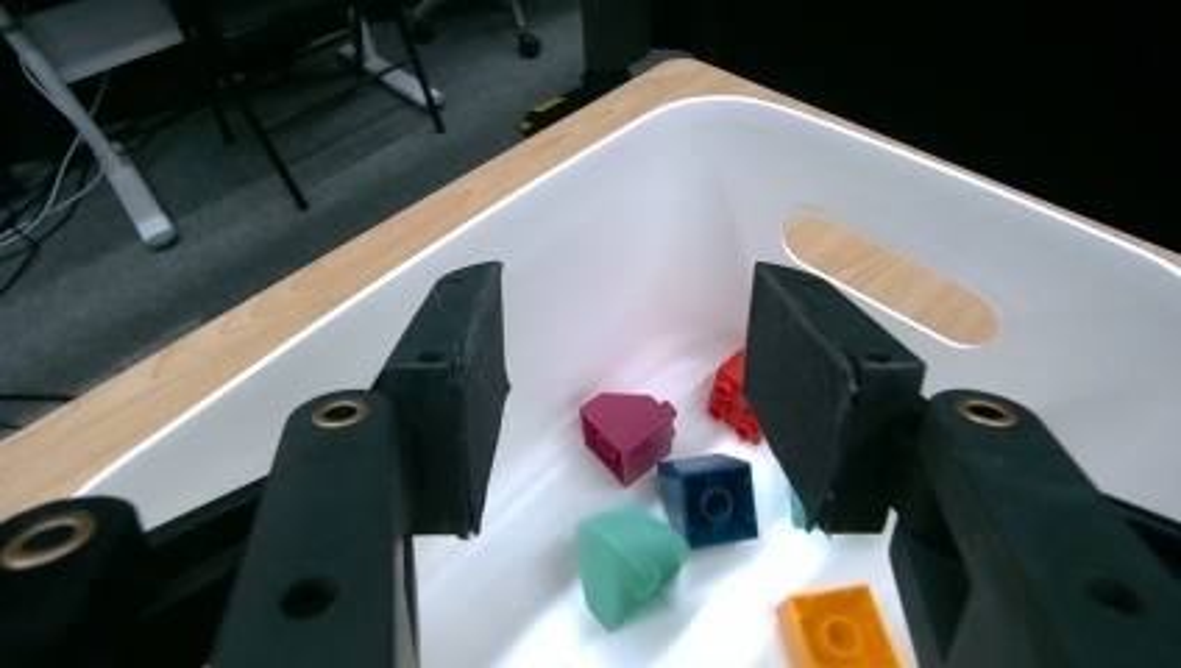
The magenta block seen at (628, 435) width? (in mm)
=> 39 mm
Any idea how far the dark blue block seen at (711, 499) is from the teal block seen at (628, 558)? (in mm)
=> 49 mm
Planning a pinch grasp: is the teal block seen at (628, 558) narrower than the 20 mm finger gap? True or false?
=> False
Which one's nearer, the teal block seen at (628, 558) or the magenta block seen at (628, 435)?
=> The teal block
